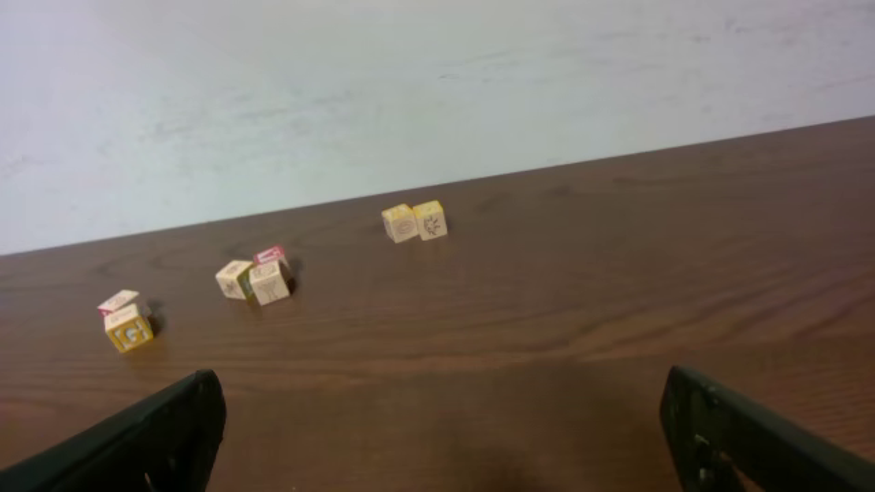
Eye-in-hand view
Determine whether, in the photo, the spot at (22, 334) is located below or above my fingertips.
above
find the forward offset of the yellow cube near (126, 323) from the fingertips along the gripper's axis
~10.7 inches
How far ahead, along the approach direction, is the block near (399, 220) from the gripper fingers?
~15.2 inches
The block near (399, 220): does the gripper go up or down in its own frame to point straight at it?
down
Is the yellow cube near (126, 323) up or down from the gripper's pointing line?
down
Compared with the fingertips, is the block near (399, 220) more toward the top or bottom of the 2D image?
top
